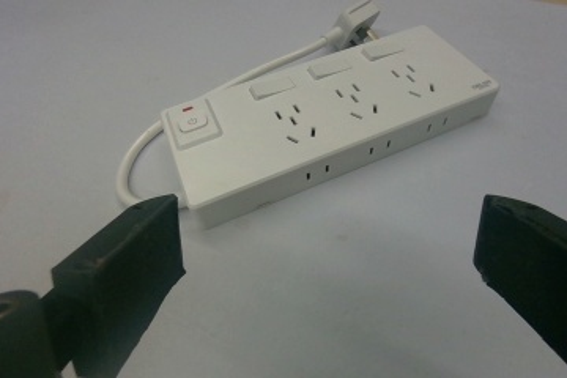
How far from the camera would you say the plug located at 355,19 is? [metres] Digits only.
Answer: 0.263
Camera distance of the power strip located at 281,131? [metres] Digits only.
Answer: 0.212
